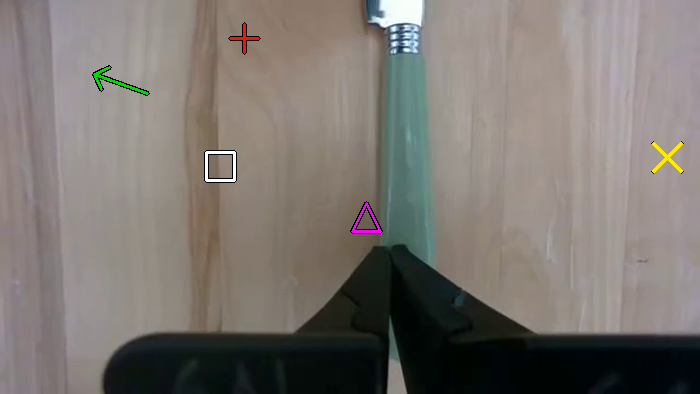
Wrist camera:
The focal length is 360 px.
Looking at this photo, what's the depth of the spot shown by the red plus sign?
I'd estimate 8.9 cm.
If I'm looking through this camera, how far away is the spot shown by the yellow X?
10.1 cm.
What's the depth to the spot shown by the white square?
Somewhere near 9.2 cm.
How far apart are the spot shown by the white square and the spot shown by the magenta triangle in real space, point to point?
Around 4.2 cm.
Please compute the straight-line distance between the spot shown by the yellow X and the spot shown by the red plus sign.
Best guess: 12.2 cm.
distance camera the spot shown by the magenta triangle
It's 10.1 cm away.
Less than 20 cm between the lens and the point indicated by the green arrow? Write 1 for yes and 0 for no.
1
